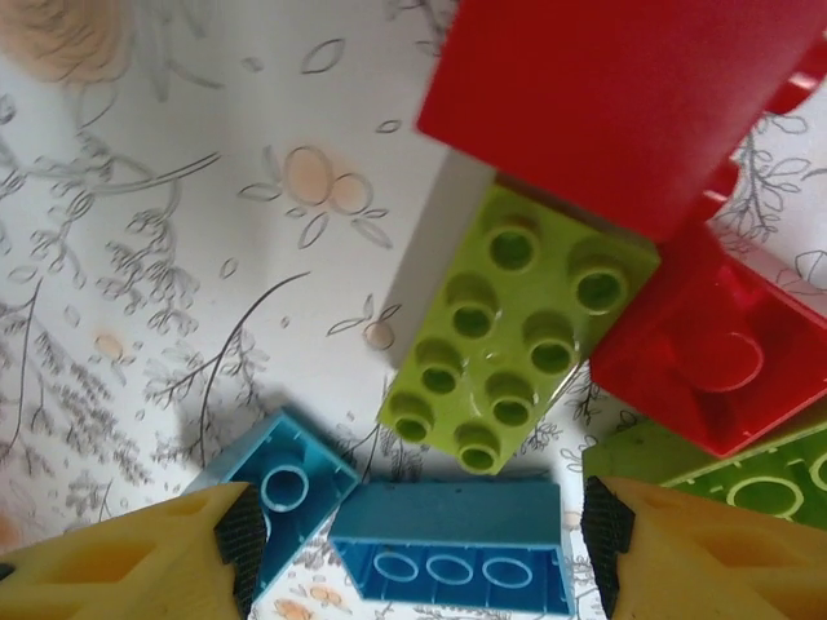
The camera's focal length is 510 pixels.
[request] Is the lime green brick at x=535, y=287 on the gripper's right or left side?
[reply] right
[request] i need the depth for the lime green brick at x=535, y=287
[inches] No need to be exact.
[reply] 4
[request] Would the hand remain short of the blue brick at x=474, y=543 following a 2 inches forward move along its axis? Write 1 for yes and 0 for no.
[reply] 0
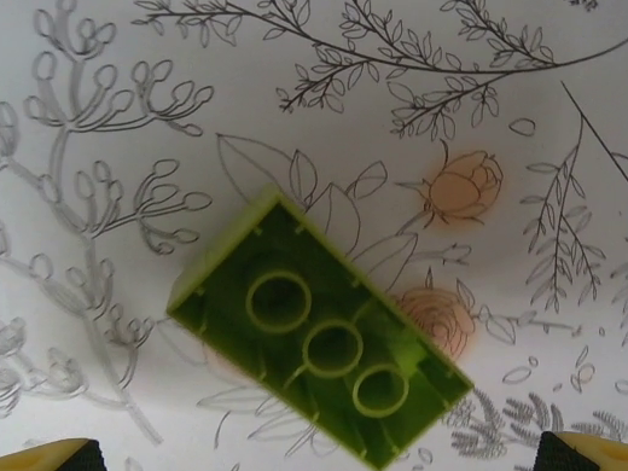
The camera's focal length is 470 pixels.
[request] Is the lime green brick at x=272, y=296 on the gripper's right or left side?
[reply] left
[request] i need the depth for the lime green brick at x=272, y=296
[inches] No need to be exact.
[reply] 4
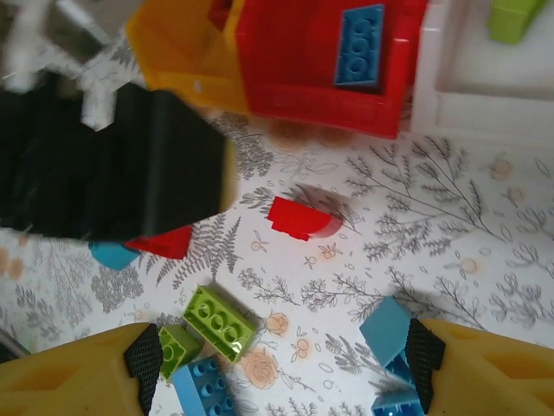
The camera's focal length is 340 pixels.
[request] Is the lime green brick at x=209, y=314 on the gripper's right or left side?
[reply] left
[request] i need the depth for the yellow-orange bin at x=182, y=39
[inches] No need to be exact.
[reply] 13
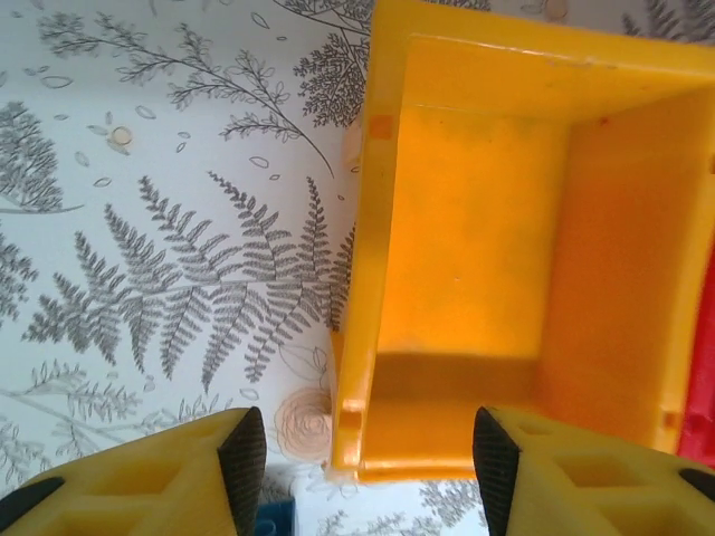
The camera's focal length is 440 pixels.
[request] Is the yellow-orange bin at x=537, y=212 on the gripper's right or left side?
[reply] right
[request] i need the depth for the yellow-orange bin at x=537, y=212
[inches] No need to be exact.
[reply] 8
